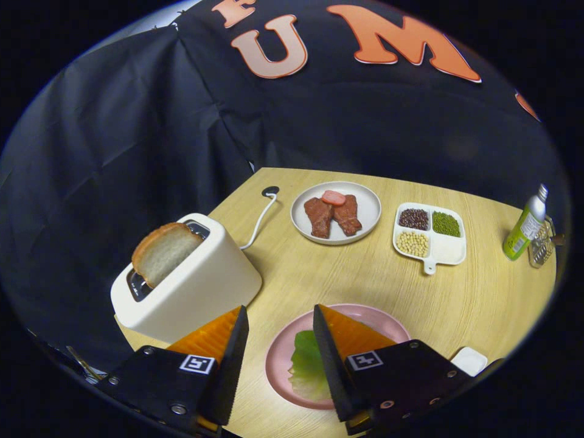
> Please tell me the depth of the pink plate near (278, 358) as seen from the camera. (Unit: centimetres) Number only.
21.9
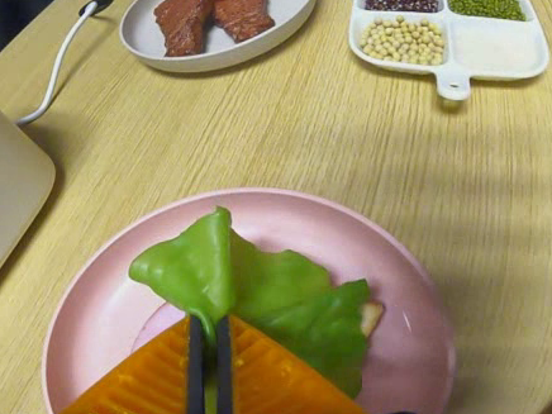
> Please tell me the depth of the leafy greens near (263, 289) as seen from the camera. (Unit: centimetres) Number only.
16.7
